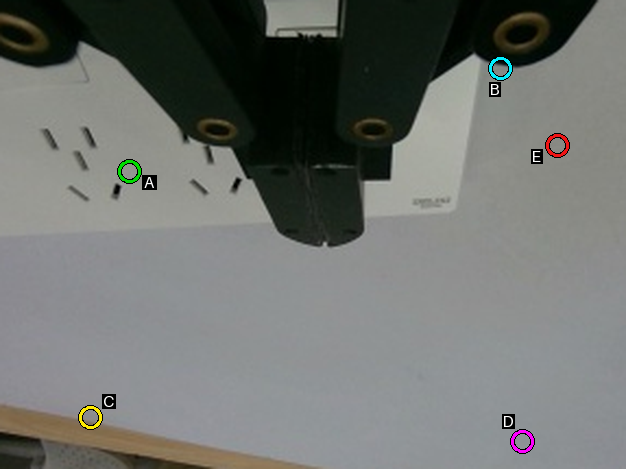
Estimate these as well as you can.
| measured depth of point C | 36 cm. |
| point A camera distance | 18 cm. |
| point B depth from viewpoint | 17 cm. |
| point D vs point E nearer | Point E. |
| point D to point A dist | 41 cm. |
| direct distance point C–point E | 35 cm. |
